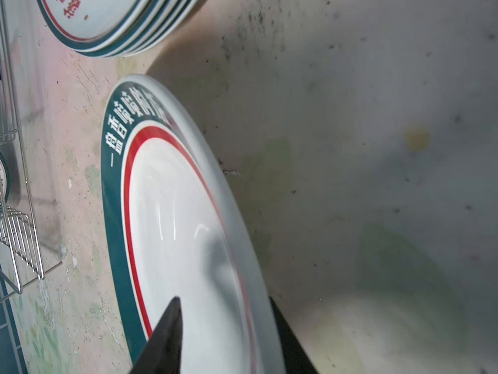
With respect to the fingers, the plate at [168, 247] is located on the left.
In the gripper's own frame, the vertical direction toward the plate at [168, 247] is down.
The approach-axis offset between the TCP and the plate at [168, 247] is 59mm.
